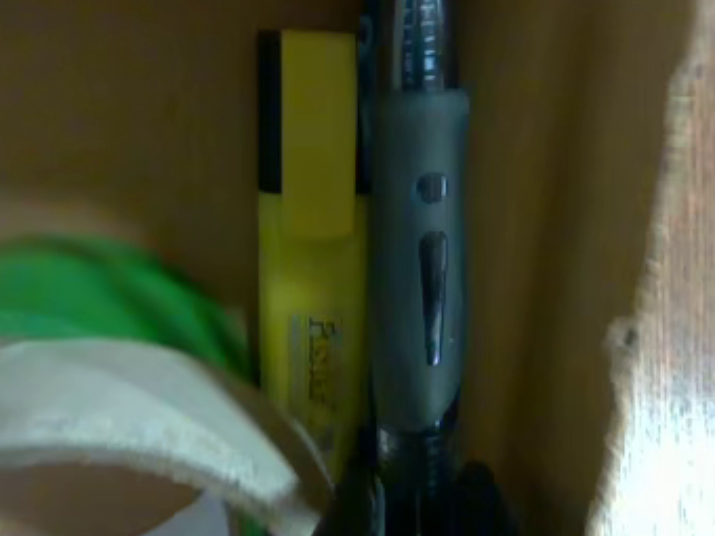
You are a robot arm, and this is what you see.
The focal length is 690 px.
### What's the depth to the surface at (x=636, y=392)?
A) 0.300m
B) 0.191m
B)

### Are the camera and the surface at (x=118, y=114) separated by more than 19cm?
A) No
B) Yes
A)

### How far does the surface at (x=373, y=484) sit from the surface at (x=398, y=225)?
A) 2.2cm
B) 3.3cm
B)

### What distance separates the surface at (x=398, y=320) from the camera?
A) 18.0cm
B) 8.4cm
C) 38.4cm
B)

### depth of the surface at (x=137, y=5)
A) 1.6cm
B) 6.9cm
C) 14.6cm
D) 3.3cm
C)

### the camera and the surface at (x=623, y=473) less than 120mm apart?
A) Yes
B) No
B)

